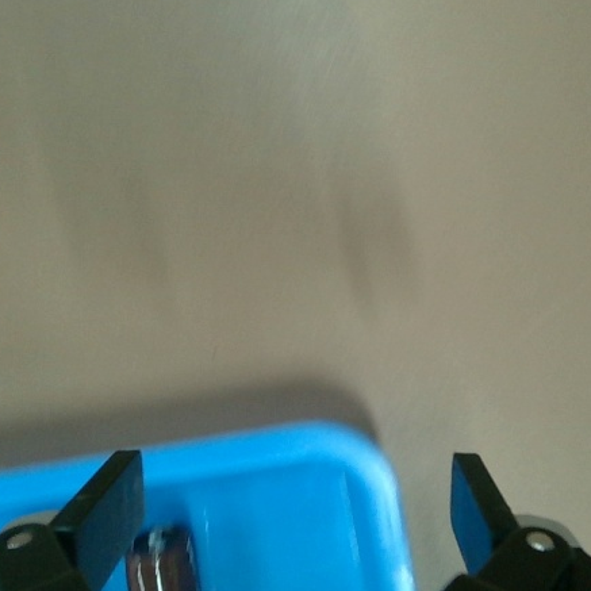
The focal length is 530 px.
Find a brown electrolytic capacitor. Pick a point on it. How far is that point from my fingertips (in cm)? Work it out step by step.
Where the fingertips would meet: pixel (297, 481), depth ≈ 16.4 cm
Brown electrolytic capacitor: pixel (161, 575), depth ≈ 22.4 cm
Ahead = object depth − fingertip depth = 22.4 − 16.4 = 6.0 cm
Right of the fingertips ≈ -6.2 cm
Down from the fingertips ≈ 6.4 cm
Distance = √(ahead² + right² + down²) = √(6.0² + (-6.2)² + 6.4²) = 10.7 cm
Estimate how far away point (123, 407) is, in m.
0.26
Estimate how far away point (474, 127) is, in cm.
24.8
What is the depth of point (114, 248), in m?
0.25
